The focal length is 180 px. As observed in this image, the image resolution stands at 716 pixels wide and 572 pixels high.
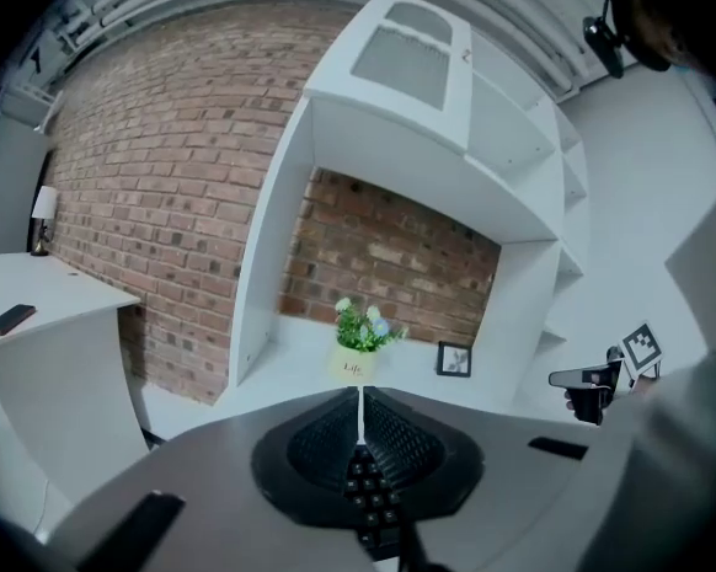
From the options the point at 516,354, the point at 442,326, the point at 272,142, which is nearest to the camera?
the point at 516,354

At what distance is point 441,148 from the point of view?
0.932 ft

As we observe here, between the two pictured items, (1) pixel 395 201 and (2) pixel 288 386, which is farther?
(1) pixel 395 201

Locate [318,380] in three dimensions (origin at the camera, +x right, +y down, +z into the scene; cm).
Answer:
(-8.6, 20.2, 36.5)

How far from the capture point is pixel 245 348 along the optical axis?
28.4cm

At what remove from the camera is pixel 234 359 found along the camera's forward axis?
9.93 inches

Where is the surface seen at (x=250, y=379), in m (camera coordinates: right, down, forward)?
(-0.201, 0.173, 0.295)

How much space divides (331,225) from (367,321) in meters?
0.327

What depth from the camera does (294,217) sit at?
431 millimetres

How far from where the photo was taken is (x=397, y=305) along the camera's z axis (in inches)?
24.49

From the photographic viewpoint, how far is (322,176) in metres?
0.532

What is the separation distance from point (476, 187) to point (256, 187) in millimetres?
603

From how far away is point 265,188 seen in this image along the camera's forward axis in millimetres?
238

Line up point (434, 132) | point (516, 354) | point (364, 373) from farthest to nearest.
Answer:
point (516, 354) > point (364, 373) > point (434, 132)

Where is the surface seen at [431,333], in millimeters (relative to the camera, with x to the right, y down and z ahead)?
(277, 181, 660)

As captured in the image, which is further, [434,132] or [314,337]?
[314,337]

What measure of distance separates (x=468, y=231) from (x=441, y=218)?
133 mm

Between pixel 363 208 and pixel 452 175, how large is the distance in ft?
0.939

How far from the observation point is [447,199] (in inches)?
18.00

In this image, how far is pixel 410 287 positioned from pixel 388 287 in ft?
0.265

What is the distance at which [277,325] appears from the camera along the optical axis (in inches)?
18.77

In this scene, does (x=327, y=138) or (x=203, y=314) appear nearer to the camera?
(x=327, y=138)

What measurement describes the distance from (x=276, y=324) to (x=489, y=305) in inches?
27.79
